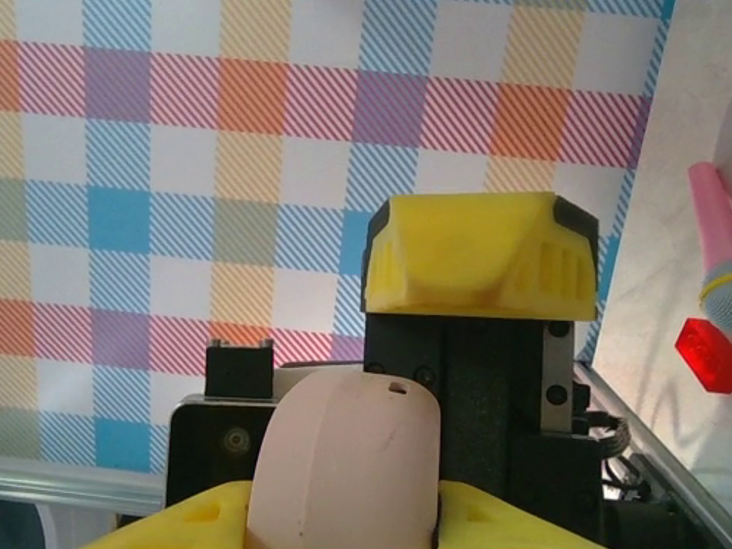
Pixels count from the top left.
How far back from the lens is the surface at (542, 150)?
75.0 centimetres
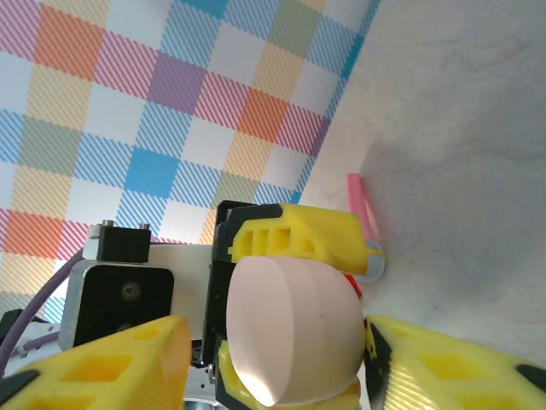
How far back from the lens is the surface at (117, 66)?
56.7 centimetres
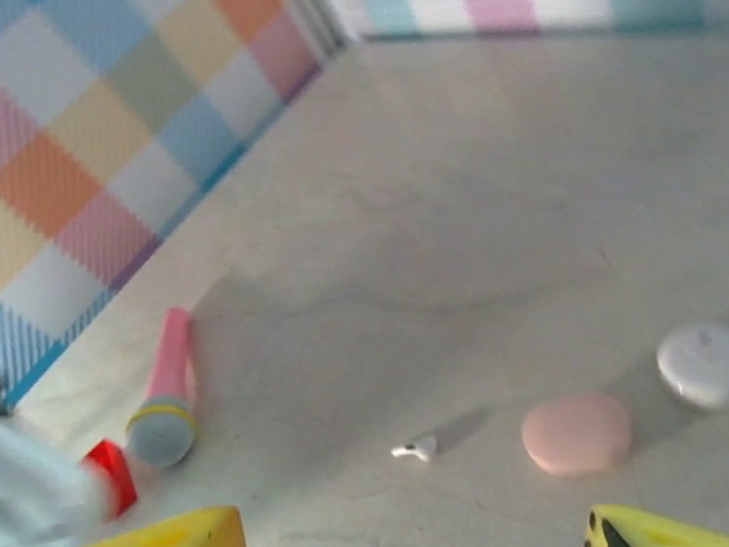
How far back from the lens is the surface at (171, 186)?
80.2 centimetres
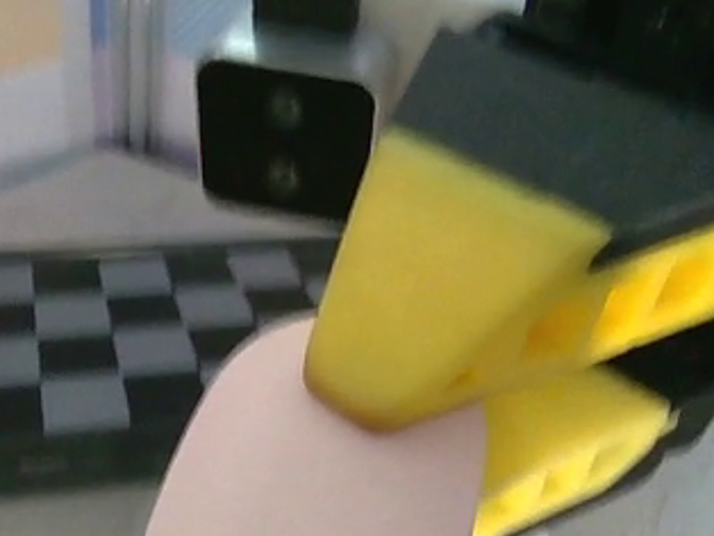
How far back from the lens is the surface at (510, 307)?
11.2 centimetres
